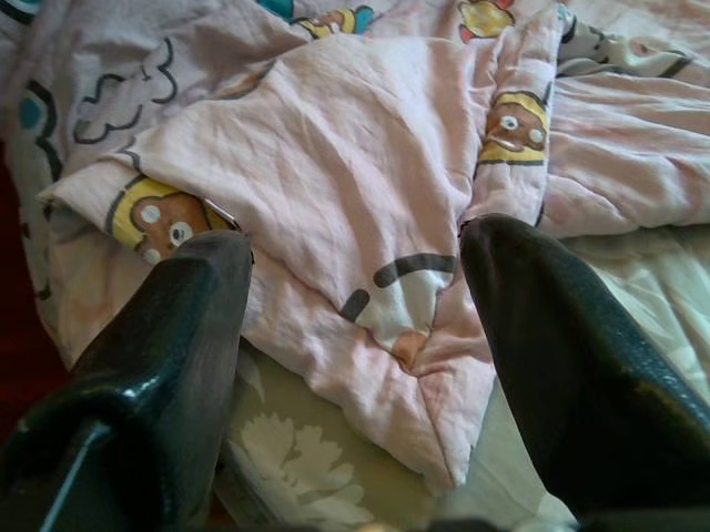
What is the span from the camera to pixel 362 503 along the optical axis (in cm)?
23.1

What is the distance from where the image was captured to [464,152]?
11.55 inches

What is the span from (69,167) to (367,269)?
0.269 meters

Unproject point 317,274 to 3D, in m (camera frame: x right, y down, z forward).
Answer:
(-0.020, 0.008, 0.252)

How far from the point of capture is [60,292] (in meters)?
0.281

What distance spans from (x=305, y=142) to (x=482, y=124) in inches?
5.05

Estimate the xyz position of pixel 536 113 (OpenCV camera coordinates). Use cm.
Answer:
(13.4, -10.6, 31.9)

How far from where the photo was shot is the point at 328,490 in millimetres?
240

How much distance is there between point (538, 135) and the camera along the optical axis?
1.017 ft

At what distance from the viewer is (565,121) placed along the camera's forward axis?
13.47 inches

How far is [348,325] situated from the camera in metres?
0.254

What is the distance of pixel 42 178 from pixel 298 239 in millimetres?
283

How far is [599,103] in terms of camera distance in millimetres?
367

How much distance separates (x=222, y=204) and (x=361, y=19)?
11.80 inches

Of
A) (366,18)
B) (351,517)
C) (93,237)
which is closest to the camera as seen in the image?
(351,517)

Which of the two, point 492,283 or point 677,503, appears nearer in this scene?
point 677,503

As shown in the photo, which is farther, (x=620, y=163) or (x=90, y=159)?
(x=90, y=159)

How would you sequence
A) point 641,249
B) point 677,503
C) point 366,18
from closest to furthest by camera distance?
point 677,503, point 641,249, point 366,18

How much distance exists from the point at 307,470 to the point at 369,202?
159mm

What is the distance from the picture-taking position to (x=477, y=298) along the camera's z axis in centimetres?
9.8

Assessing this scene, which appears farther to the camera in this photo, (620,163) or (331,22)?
(331,22)

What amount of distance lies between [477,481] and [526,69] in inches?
11.68

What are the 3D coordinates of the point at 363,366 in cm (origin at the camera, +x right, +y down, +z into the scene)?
(0.6, 5.9, 24.6)
